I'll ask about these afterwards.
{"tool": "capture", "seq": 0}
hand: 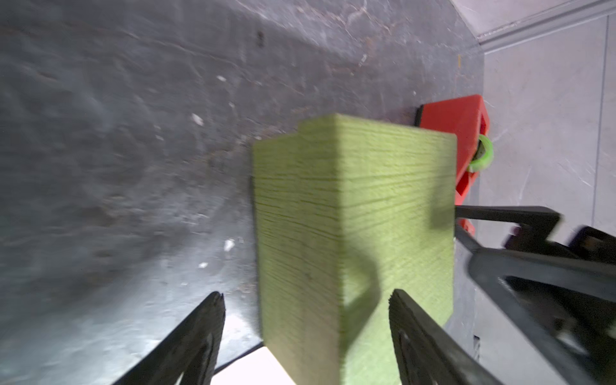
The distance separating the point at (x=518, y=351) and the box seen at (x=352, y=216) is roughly 78.9 centimetres.
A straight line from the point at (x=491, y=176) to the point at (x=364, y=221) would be 65.5 centimetres long.
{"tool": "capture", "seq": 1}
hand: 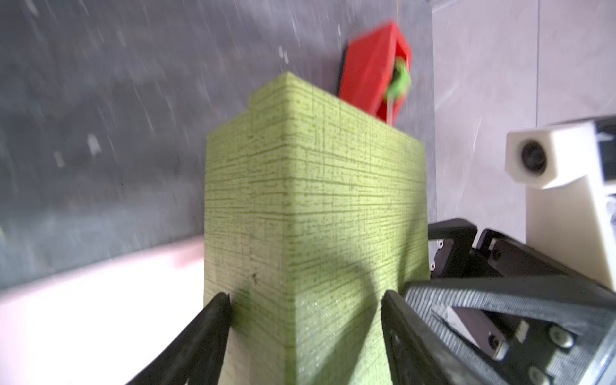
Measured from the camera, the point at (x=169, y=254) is 15.4 centimetres away.
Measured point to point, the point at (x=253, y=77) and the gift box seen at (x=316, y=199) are 16.5 centimetres apart.
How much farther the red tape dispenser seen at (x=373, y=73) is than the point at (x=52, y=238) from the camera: 11.5 centimetres.
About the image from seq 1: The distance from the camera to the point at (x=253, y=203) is 7.5 centimetres.
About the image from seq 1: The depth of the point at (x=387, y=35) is 23.3 centimetres.
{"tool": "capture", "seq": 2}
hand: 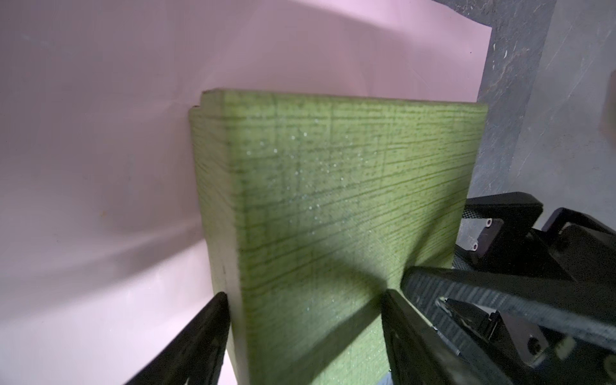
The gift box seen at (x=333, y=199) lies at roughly 6.3 centimetres from the camera.
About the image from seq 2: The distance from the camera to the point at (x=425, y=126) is 8.1 centimetres.
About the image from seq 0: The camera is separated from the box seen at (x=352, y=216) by 8.6 centimetres.
